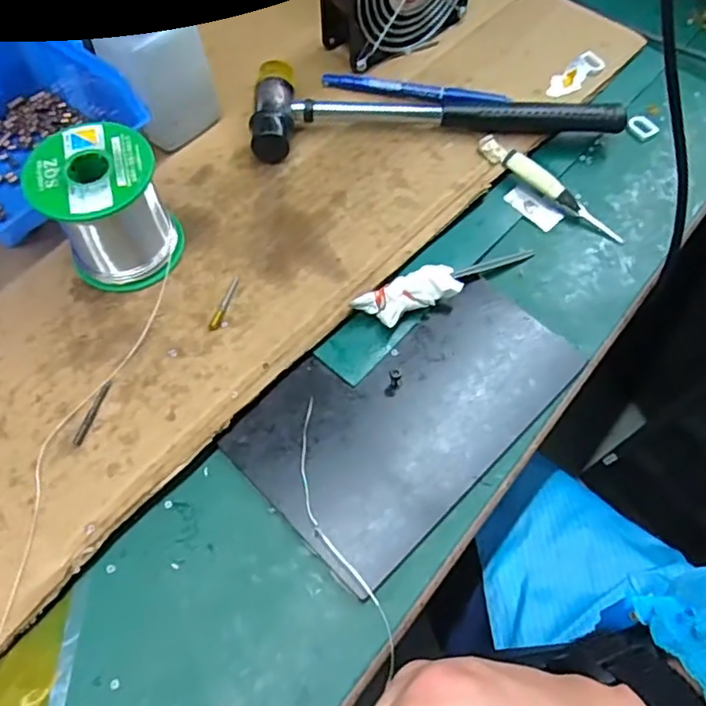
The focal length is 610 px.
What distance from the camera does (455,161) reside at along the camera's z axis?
42.1cm

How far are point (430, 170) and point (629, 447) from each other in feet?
2.386

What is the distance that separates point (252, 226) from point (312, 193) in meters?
0.047

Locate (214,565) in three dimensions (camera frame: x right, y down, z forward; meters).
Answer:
(-0.071, 0.108, 0.309)

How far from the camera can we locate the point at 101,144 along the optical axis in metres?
0.337

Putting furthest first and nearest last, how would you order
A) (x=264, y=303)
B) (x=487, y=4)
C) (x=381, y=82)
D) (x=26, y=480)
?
(x=487, y=4), (x=381, y=82), (x=264, y=303), (x=26, y=480)

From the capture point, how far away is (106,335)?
358mm

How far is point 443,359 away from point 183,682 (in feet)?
0.707

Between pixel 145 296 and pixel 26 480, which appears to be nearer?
pixel 26 480

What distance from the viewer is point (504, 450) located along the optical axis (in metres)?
0.336

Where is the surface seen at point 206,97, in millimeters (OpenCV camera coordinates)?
(-101, -176, 418)

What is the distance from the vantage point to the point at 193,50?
1.270ft

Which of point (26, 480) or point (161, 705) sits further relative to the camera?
point (26, 480)

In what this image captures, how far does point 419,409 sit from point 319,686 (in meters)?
0.148

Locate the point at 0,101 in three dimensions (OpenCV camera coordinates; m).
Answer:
(-0.251, -0.179, 0.433)

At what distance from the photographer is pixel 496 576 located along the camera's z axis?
1.547 feet

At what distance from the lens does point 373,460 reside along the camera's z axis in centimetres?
33.3

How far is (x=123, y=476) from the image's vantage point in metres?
0.319

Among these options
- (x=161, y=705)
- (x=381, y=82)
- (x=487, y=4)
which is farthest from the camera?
(x=487, y=4)

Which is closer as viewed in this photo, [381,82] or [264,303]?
[264,303]

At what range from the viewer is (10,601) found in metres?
0.289

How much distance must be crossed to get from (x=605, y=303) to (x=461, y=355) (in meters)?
0.102

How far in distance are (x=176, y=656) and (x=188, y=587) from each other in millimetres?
31
